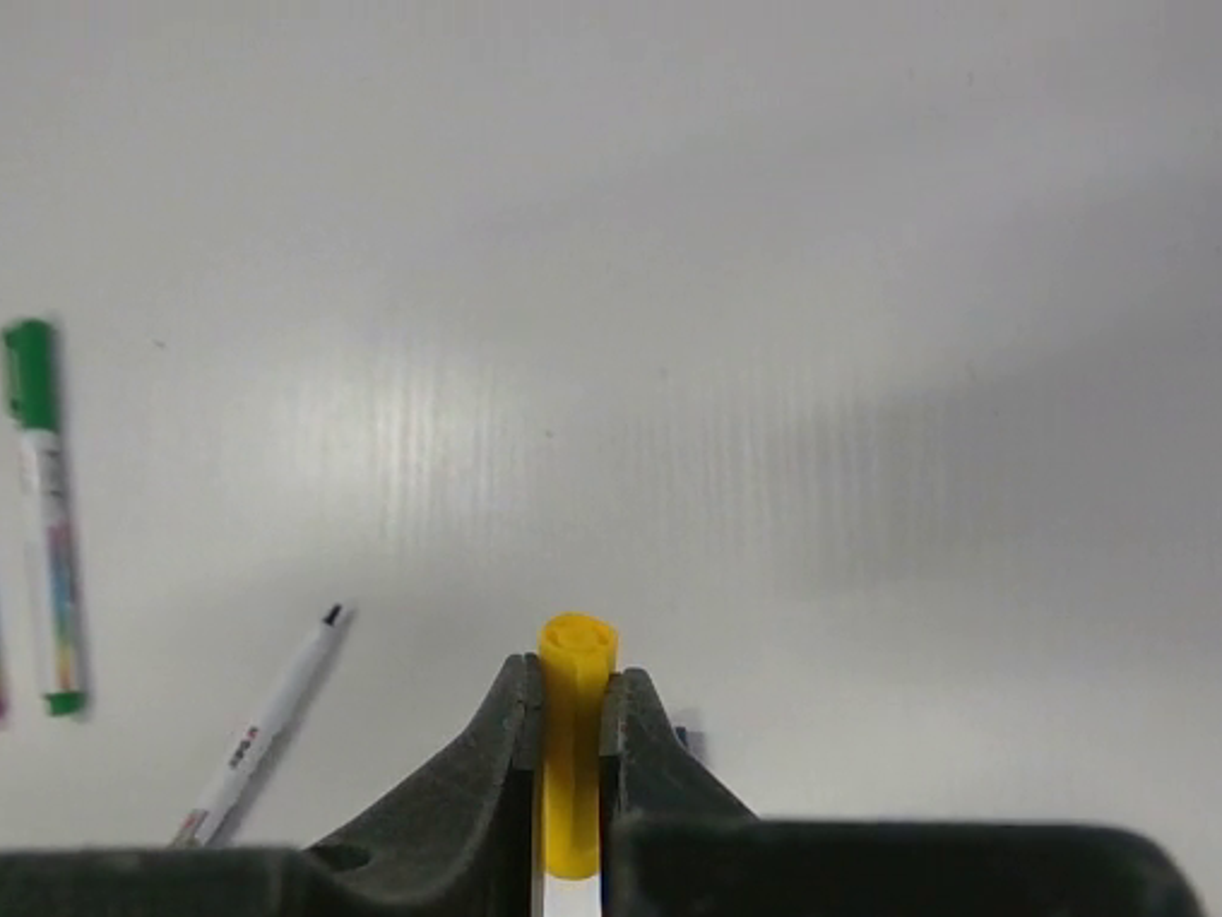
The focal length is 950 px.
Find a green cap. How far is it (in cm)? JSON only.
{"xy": [27, 342], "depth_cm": 33.0}
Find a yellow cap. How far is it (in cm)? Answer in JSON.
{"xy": [578, 648], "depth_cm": 13.4}
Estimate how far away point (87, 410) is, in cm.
33.0
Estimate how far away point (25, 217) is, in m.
0.347
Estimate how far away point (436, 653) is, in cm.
28.1
